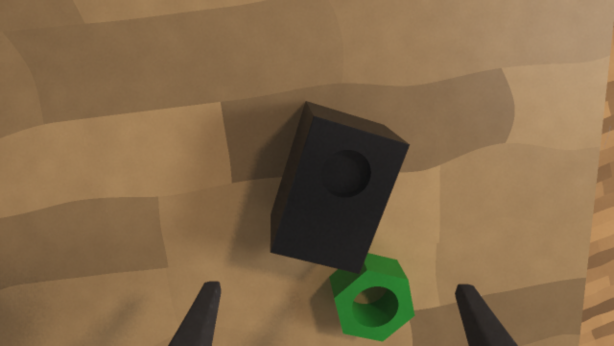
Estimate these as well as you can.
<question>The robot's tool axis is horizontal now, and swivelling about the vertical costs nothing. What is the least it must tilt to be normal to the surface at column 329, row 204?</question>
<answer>approximately 90°</answer>
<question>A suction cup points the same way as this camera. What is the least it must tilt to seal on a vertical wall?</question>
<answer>approximately 72°</answer>
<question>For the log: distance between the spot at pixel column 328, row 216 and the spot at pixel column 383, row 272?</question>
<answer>approximately 6 cm</answer>
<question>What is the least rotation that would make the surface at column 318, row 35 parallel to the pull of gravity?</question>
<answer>approximately 90°</answer>
